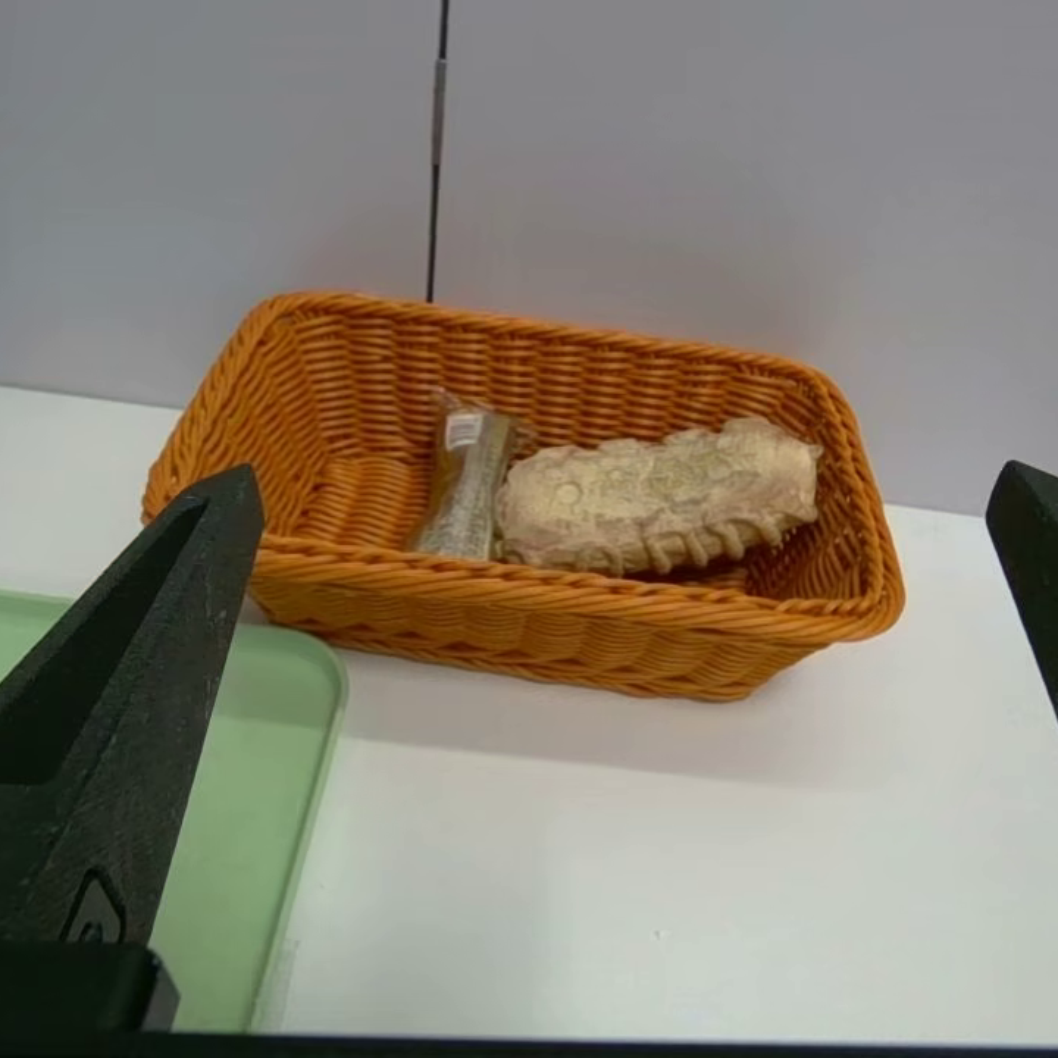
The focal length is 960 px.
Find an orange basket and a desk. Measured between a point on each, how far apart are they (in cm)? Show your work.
Orange basket: at (534, 617), depth ≈ 37.4 cm
Desk: at (709, 880), depth ≈ 36.5 cm
Gap across the image ≈ 12.0 cm
Depth gap = 37.4 - 36.5 = 0.9 cm
Total distance = sqrt(gap across the image^2 + depth gap^2) = sqrt(12.0^2 + 0.9^2) = 12.0 cm
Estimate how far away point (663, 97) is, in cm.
41.6
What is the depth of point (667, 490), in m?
0.43
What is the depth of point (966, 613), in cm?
50.4
